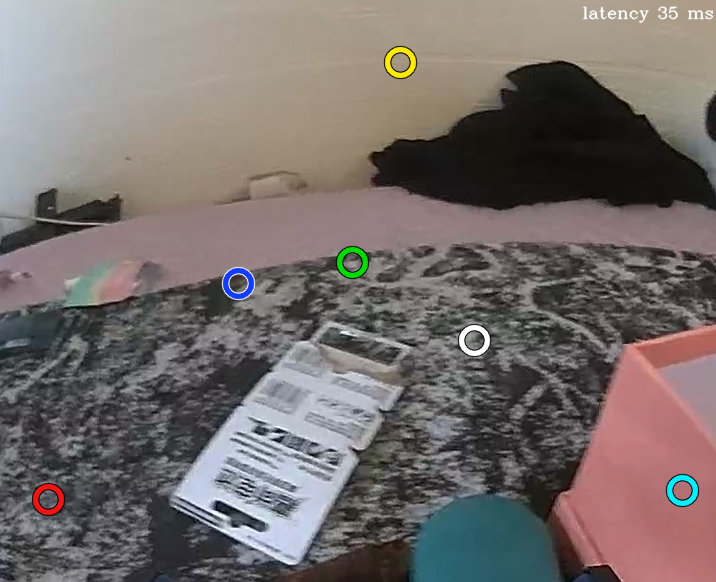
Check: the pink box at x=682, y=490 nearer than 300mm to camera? Yes
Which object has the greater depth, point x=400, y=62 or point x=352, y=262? Point x=400, y=62
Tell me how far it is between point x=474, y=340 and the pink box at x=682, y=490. 220mm
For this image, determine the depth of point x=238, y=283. 461mm
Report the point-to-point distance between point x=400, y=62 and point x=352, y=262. 261mm
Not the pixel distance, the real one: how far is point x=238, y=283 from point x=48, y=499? 225mm
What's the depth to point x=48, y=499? 300mm
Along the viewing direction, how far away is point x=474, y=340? 377mm
